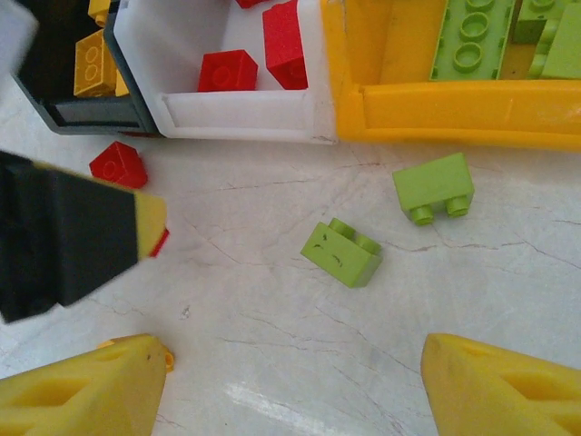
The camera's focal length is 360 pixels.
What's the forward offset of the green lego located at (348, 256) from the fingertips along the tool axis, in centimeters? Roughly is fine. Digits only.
8
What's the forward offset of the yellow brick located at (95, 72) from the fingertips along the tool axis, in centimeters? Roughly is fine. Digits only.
23
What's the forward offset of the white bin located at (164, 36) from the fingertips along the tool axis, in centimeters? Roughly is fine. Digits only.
17
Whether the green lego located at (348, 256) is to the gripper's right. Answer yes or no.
yes
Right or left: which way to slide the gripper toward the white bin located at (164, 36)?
left
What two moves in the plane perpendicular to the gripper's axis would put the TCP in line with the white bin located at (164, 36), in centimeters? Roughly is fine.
8 to the left, then 8 up
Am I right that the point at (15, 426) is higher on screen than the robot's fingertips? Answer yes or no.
no
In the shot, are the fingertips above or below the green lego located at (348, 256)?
below
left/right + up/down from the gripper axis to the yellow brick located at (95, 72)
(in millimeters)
152 to the left, then 54 up
